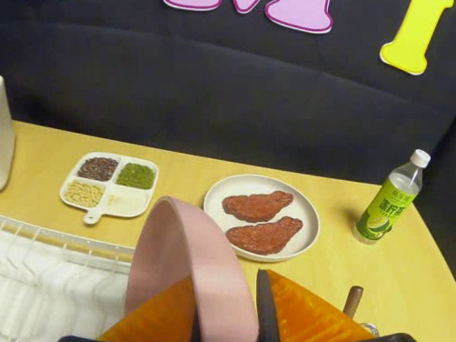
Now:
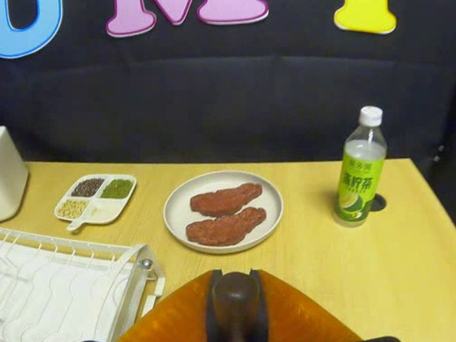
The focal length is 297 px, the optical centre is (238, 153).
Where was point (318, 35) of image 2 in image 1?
[361, 61]
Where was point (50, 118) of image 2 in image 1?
[54, 77]
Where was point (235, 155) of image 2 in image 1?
[241, 155]
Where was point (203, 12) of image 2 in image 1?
[271, 9]
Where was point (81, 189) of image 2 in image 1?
[90, 169]
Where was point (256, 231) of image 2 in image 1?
[295, 241]
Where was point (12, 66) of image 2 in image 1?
[27, 8]
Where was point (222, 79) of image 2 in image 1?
[264, 80]
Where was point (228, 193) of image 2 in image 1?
[262, 199]
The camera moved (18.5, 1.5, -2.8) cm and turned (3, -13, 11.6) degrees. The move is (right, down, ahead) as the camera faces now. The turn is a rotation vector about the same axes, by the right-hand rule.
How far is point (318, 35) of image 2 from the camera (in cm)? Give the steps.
In image 1: (361, 61)
Lens distortion: too large to triangulate
Estimated depth ≈ 55.6 cm
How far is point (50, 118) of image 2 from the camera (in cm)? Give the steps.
In image 1: (54, 77)
Lens distortion: too large to triangulate
Estimated depth ≈ 63.6 cm
